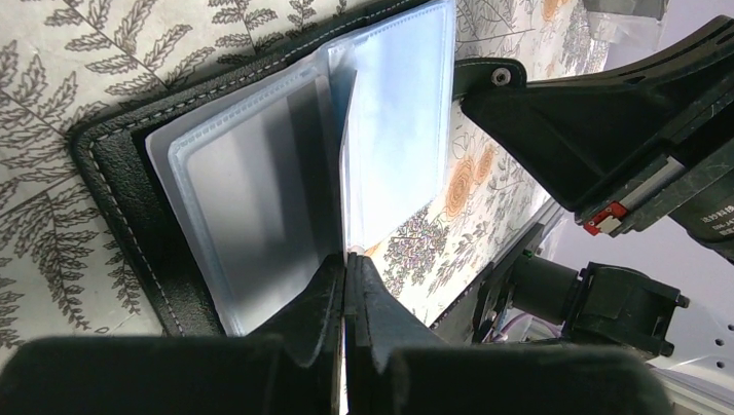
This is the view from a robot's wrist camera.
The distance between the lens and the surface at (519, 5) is 27.7 centimetres.
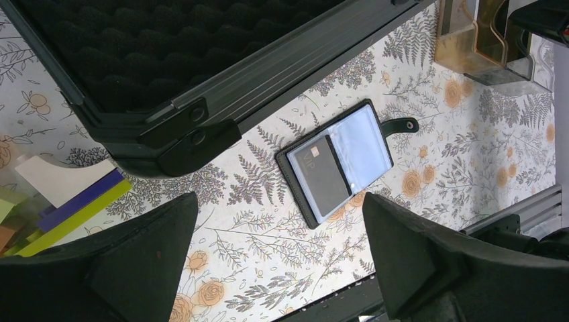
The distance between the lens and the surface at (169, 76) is 13.7 centimetres.
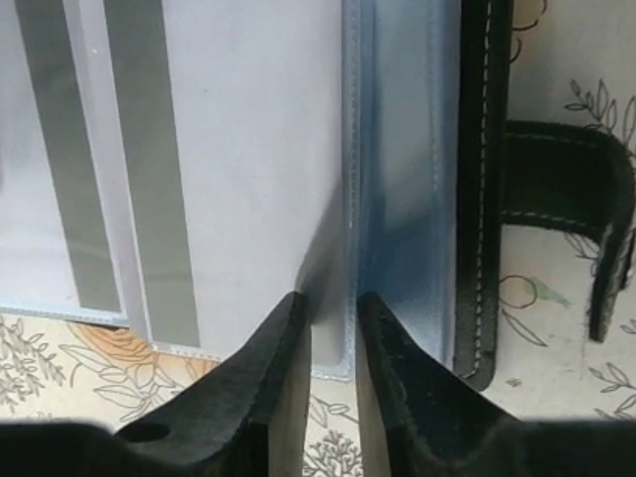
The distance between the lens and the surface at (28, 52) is 15.5 centimetres.
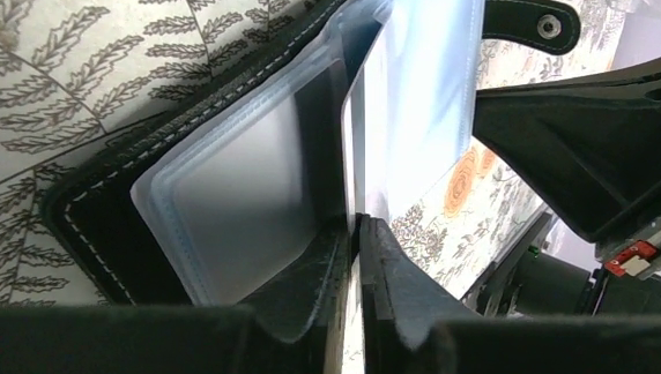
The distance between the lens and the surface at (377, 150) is 15.8 centimetres.
